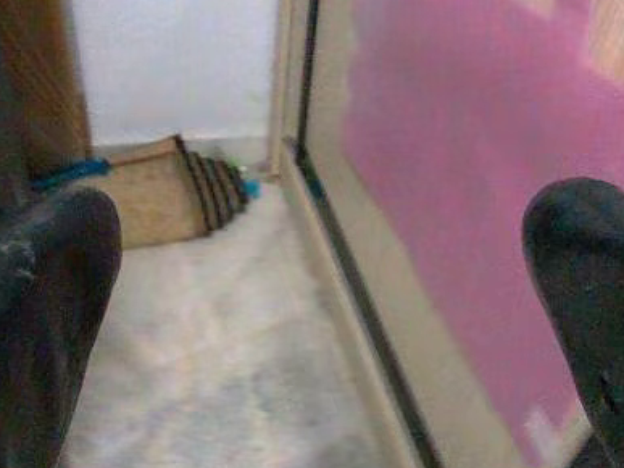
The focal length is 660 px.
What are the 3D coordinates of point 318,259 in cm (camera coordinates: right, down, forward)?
(0.9, 3.9, 107.9)

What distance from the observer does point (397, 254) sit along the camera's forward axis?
0.81m

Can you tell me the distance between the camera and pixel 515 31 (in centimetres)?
52.2

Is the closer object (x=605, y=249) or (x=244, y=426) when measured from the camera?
(x=605, y=249)

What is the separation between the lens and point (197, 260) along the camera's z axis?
3.653ft

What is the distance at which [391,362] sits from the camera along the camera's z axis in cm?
87.3

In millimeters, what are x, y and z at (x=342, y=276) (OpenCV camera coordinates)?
(44, 62, 990)

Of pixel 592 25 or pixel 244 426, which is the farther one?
pixel 244 426

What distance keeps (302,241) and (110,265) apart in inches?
41.92

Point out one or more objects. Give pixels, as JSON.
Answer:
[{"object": "pink-patched sliding door", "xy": [499, 196]}]

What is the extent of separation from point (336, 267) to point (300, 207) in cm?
18.2

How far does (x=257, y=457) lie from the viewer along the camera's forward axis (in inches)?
34.62

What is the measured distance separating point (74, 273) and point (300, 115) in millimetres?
1075

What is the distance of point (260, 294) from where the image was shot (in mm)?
1071

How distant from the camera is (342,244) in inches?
39.62

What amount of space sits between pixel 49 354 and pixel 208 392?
0.89 m

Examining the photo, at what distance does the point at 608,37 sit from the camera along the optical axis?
16.76 inches

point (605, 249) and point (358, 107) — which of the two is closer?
point (605, 249)
